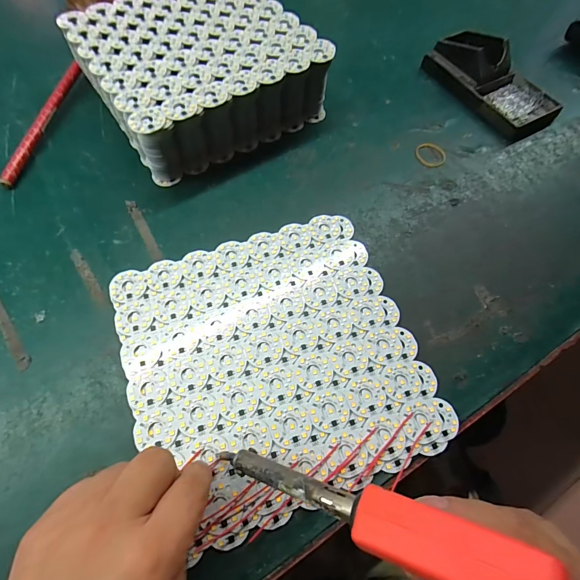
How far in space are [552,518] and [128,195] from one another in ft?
4.746

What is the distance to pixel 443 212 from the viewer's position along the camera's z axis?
0.351 meters

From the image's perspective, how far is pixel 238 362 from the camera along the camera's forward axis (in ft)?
0.896

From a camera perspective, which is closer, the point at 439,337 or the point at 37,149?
the point at 439,337

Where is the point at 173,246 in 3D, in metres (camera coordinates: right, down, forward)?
(-0.109, -0.041, 0.324)

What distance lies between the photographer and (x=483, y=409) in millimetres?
270

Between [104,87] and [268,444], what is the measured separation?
0.339 m

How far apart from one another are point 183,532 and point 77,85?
0.472 m

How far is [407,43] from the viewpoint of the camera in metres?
0.485

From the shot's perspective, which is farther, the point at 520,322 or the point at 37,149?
the point at 37,149

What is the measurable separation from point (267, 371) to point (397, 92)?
1.262 feet

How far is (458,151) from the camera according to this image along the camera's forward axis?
1.278ft

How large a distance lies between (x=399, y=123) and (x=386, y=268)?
19.9 cm

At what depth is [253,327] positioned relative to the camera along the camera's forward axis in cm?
28.7

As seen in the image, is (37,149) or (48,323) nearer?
(48,323)

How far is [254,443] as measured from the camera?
0.813ft

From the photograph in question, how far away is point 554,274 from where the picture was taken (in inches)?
12.66

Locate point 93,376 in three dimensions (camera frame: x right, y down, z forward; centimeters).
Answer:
(-15.4, 6.8, 27.1)

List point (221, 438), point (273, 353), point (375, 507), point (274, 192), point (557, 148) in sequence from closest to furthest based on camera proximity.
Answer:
point (375, 507)
point (221, 438)
point (273, 353)
point (274, 192)
point (557, 148)

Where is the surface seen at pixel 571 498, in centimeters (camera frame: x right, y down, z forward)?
(82.0, 60.8, 101.0)

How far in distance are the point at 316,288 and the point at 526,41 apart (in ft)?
1.685

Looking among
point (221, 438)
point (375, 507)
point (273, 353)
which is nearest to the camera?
point (375, 507)

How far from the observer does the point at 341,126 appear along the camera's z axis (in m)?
0.405
